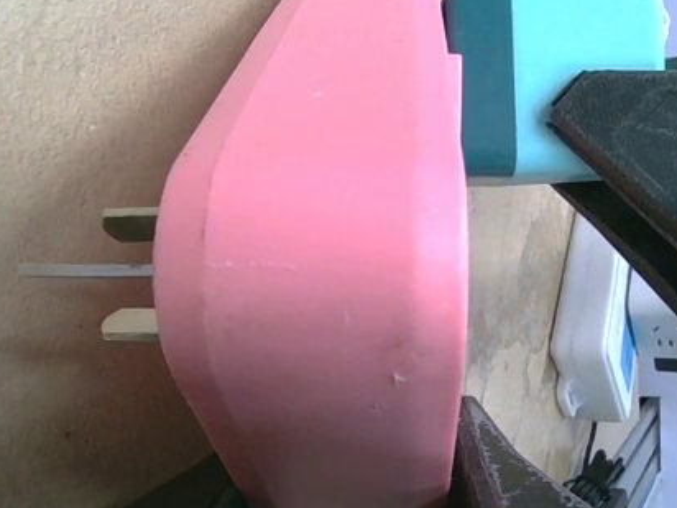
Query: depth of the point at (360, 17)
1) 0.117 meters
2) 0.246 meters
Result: 1)
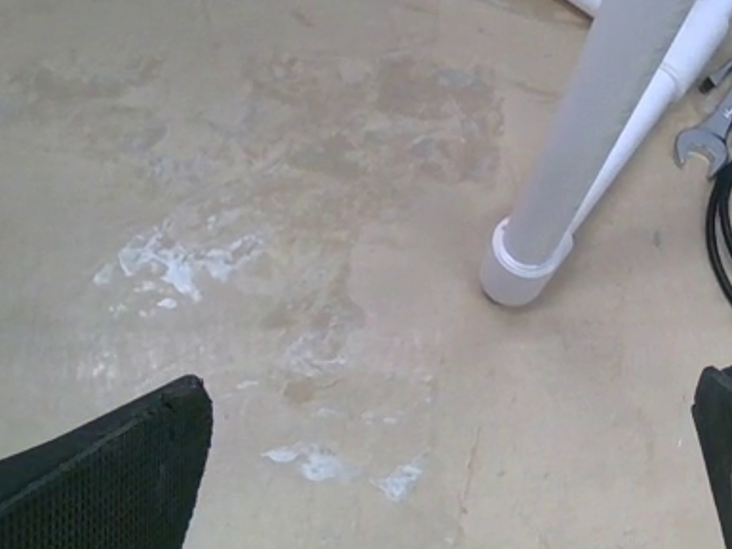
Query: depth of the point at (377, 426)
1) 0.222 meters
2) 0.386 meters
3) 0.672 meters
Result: 2)
